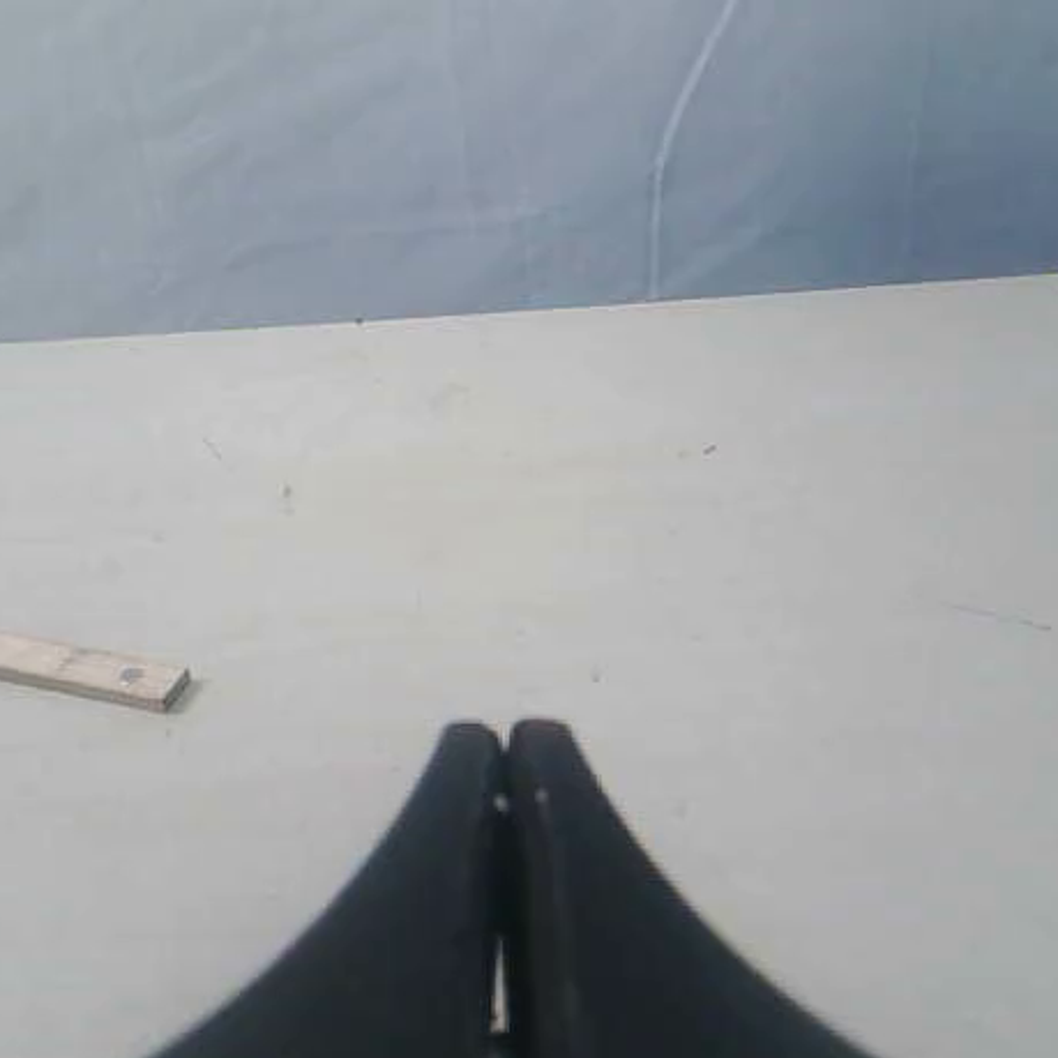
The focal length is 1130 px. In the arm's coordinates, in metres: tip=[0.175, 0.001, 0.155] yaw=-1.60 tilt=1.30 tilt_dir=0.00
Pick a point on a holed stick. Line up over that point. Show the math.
Holed stick: pixel (51, 669)
Spot straight below the gripper: below the image
Offset right in the image: about -0.182 m
Offset up in the image: about 0.232 m
Image right, in the arm's axes = (cos(yaw), sin(yaw)) = (cos(-1.60), sin(-1.60)) = (-0.029, -1.000)
Image up, in the arm's axes = (-sin(yaw), cos(yaw)) = (1.000, -0.029)
Move = offset right * image right + offset up * image up = -0.182 * (-0.029, -1.000) + 0.232 * (1.000, -0.029) = (0.237, 0.175) m
Goal = tip + move = (0.175, 0.001) + (0.237, 0.175) = (0.412, 0.176) m
Distance to move = sqrt(0.237^2 + 0.175^2) = 0.295 m
Lined up before moving (within 0.02 m)? 0.295 >= 0.02, so no
